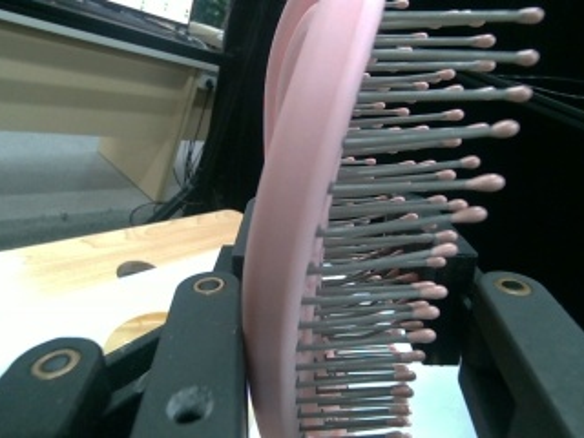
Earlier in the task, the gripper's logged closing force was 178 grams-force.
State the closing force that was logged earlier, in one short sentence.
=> The logged closing force was 178 grams-force.
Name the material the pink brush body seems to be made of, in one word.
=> Plastic
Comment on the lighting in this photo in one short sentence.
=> The lighting is uneven, with a bright, washed-out surface at the lower left and a very dark background on the right.
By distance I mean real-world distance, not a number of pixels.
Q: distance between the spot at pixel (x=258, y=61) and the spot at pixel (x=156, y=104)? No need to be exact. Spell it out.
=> two feet
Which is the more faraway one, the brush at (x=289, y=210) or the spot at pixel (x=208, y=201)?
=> the spot at pixel (x=208, y=201)
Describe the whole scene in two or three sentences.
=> A pink hairbrush with grey, pink-tipped bristles stands upright between the black jaws of a gripper. Behind it on the left are a light wooden surface with a dark hole in it and a desk with part of a lit screen on top. The area behind the bristles is mostly dark.
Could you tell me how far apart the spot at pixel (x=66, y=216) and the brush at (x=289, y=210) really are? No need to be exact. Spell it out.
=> six feet
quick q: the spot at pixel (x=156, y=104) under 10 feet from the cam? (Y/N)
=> Y
